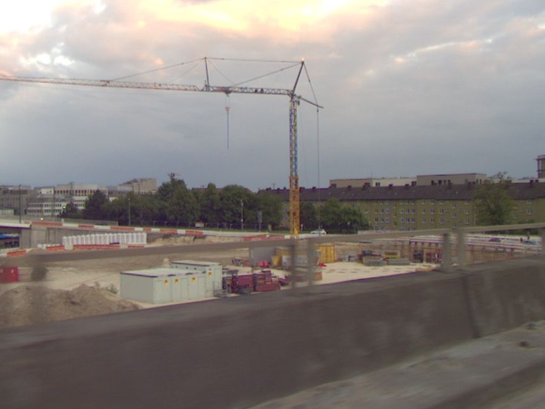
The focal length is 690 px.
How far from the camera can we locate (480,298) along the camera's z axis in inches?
271

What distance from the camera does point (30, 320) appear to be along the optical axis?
44.7 meters

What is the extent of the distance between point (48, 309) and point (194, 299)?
28.7m

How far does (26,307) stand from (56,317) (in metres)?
2.41

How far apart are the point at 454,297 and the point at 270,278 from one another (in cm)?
7551

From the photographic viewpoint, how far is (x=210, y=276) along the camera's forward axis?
76.0 m

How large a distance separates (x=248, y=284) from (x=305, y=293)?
22.5 ft

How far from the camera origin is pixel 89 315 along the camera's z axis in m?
46.6

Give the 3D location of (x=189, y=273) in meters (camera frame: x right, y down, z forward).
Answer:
(-9.08, 7.21, 73.77)

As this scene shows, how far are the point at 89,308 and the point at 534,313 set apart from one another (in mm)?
42591

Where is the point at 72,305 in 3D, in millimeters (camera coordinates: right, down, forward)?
(-14130, 6922, 46951)

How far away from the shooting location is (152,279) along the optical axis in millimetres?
70386

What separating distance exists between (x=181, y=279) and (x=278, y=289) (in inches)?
535

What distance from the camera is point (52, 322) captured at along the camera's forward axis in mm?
44721

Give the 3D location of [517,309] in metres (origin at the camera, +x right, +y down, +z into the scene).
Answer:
(2.34, 1.00, 7.43)

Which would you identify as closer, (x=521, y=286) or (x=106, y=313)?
(x=521, y=286)

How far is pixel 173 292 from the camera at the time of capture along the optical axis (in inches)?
2835

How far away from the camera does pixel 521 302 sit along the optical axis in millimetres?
7528

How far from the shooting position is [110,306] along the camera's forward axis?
1871 inches
